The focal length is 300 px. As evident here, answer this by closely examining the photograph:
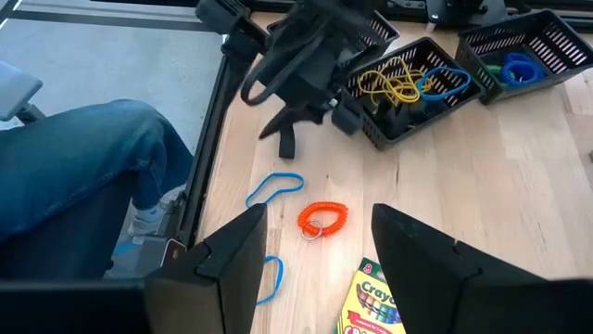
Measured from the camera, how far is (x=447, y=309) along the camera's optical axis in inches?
2.54

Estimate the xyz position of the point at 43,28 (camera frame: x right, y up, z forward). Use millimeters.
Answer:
(-1419, 770, 1683)

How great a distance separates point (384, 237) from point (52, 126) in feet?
2.628

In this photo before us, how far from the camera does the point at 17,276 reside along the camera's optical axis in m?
0.618

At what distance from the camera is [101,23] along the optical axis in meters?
1.698

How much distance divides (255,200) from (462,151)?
27.8 centimetres

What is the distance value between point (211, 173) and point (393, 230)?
1.081 feet

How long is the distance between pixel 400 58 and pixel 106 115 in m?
0.643

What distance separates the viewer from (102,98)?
1.457 meters

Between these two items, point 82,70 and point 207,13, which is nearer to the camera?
point 207,13

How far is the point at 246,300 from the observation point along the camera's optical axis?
7.7 cm

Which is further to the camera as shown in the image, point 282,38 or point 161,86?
point 161,86

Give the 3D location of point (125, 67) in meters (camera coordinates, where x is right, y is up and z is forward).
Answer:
(-0.879, 0.507, 1.549)

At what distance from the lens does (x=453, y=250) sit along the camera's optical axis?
70mm

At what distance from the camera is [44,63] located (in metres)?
1.563

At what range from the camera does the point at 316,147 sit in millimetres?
399

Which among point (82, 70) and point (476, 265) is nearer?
point (476, 265)
